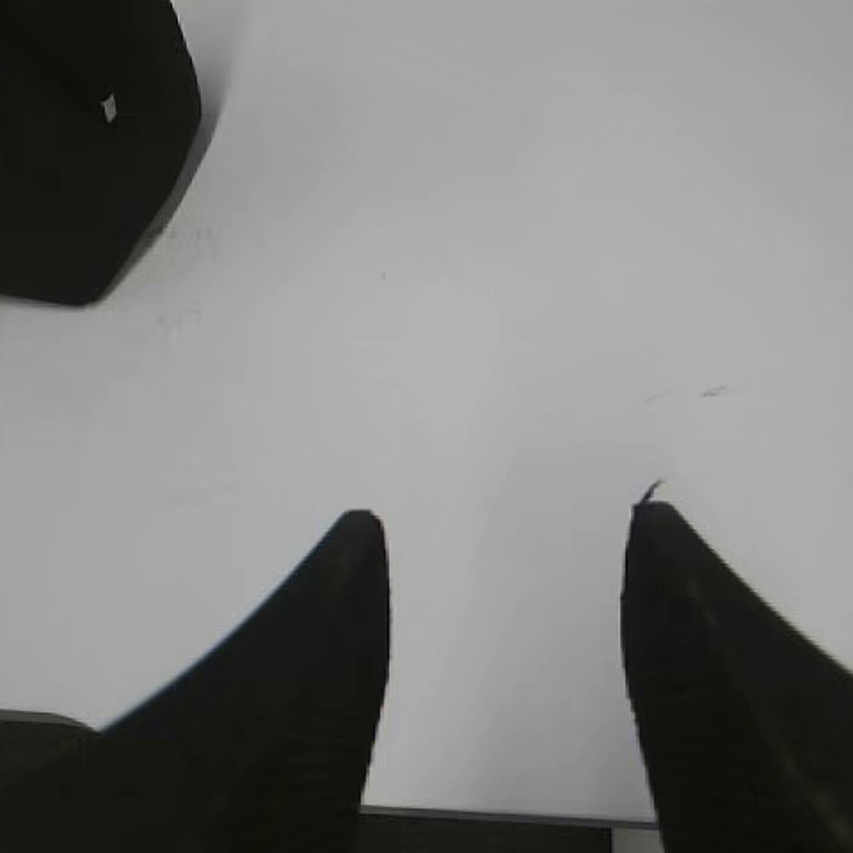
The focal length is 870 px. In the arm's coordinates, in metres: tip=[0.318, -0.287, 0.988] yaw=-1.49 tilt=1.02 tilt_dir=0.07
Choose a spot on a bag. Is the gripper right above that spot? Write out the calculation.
Bag: pixel (63, 141)
Where the gripper would land: (495, 821)
Error right in the image ≈ -0.186 m
Error up in the image ≈ 0.263 m
Image right, in the arm's axes = (cos(yaw), sin(yaw)) = (cos(-1.49), sin(-1.49)) = (0.081, -0.997)
Image up, in the arm's axes = (-sin(yaw), cos(yaw)) = (0.997, 0.081)
Move = error right · image right + error up · image up = -0.186 · (0.081, -0.997) + 0.263 · (0.997, 0.081) = (0.247, 0.207) m
New position = tip + move = (0.318, -0.287) + (0.247, 0.207) = (0.565, -0.080) m
Length of the move = √(0.247² + 0.207²) = 0.322 m
Lined up (within 0.02 m)? 0.322 ≥ 0.02, so no
